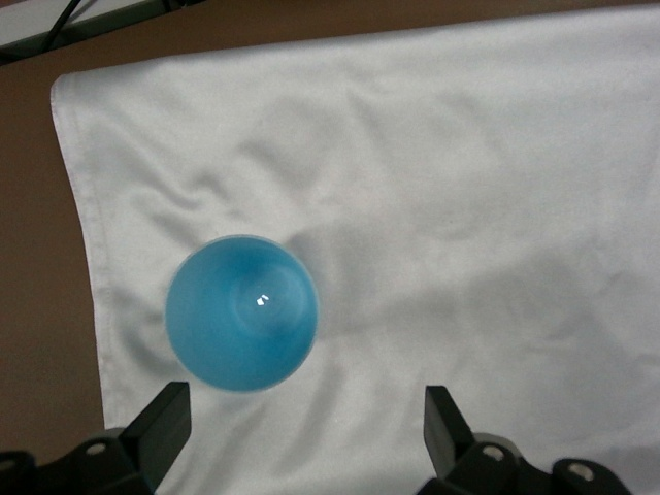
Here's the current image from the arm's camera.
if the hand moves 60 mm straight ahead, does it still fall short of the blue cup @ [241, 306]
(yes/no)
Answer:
Yes
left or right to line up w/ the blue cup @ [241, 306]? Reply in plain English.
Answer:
To grasp the blue cup @ [241, 306], the jaws have to slide left.
